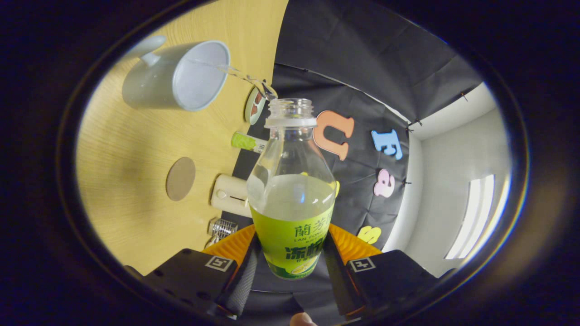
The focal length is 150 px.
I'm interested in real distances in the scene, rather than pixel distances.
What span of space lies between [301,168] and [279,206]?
0.029m

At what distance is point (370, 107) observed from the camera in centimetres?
95.6

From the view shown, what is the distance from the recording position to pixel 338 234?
111 millimetres

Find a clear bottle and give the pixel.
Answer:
(290,190)

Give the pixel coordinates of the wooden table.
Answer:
[131, 149]

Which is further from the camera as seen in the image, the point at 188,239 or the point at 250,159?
the point at 250,159

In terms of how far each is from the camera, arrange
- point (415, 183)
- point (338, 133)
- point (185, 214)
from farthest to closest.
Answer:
point (415, 183) > point (338, 133) > point (185, 214)

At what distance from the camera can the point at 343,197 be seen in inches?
35.04

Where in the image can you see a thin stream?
(244, 78)

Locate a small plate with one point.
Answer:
(254, 106)

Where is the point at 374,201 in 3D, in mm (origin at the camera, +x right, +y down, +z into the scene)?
(607, 305, 954)

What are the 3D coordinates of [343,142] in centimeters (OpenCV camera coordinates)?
(31.8, -17.3, 90.0)

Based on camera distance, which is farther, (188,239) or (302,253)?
(188,239)

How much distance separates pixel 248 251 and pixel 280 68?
3.577ft

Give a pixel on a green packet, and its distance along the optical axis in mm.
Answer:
(247, 141), 514 mm

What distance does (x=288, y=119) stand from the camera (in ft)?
0.277

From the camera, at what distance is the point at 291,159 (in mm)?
87

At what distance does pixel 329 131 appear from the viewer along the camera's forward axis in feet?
2.848

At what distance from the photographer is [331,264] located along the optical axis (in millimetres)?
84

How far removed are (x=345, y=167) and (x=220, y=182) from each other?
734mm

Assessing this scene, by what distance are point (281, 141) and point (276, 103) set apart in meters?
0.029

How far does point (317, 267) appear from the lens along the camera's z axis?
772 millimetres

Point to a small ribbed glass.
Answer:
[222,227]
